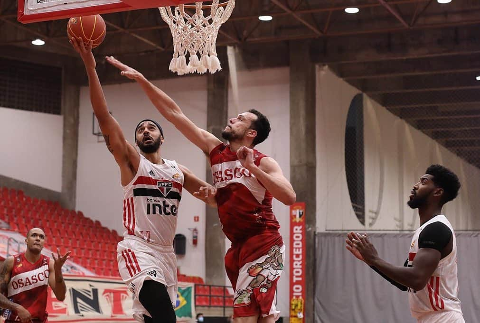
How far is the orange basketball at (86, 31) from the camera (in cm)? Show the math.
Endpoints: (66, 31), (106, 31)
Real size ~ 33.6 cm
Size in pixels = 106 - 66 = 40 px
Focal length ~ 680 px
Distance from the camera = focal length * real size / size in pixels = 680 * 33.6 / 40 = 571.2 cm
